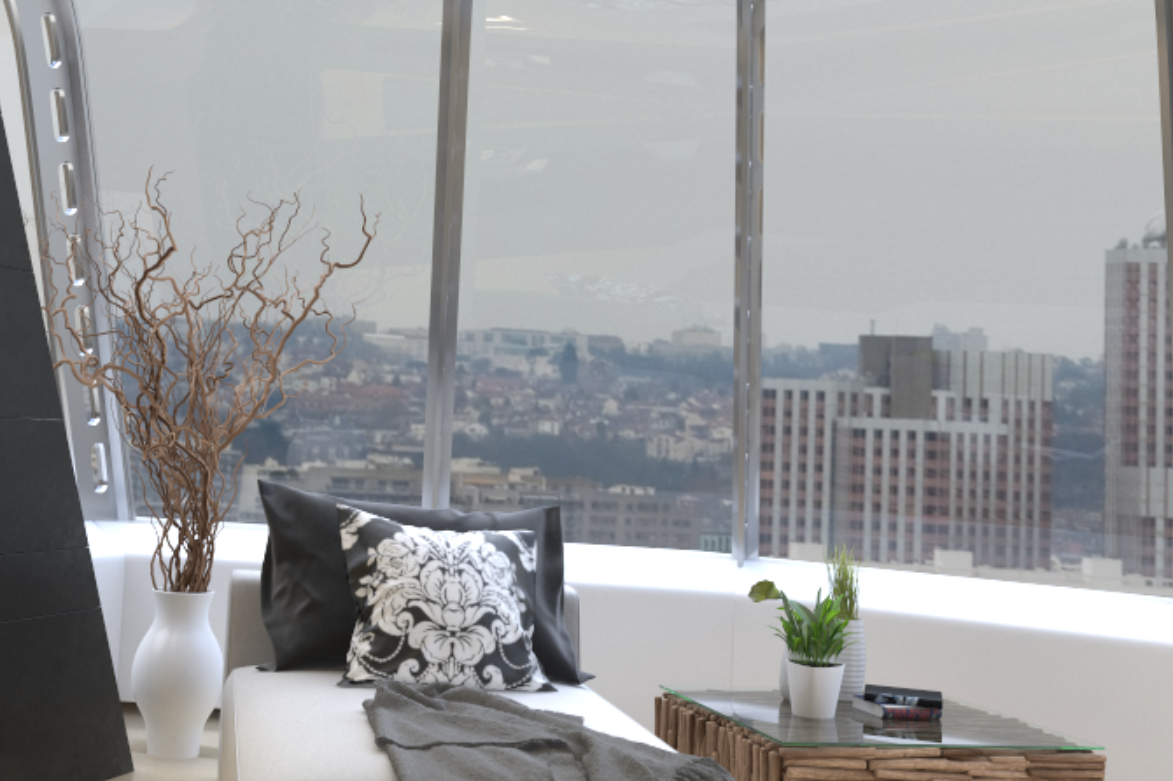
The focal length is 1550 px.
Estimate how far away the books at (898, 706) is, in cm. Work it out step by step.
Edge pixels: (853, 700), (942, 709)
Actual size ~ 27.0 cm
Size in the image = sqrt((942 - 853)**2 + (709 - 700)**2) = 89 px
Distance from the camera = focal length * actual size / size in the image = 1550 * 27.0 / 89 = 470.2 cm
